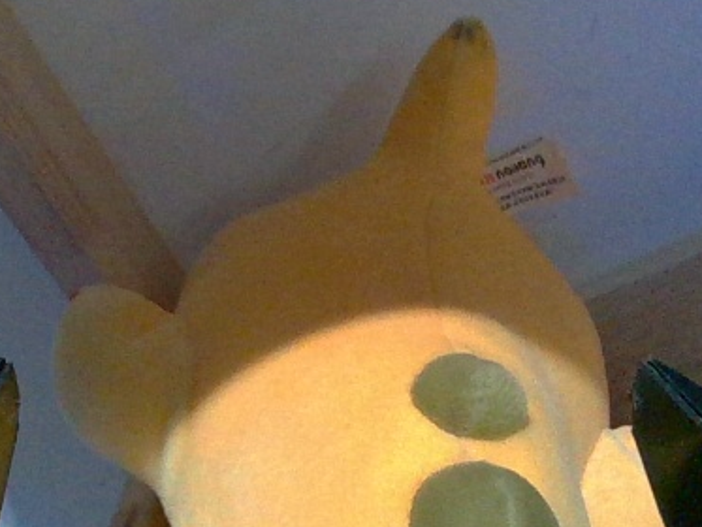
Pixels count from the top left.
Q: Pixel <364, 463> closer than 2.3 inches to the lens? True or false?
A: False.
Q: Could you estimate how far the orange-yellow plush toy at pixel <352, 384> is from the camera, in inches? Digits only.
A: 5
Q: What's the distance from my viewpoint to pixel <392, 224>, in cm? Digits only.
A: 17
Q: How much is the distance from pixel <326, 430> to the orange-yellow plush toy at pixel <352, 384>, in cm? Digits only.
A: 1
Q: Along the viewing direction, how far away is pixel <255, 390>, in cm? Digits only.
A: 14
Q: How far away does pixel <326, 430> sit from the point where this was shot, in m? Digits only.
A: 0.13
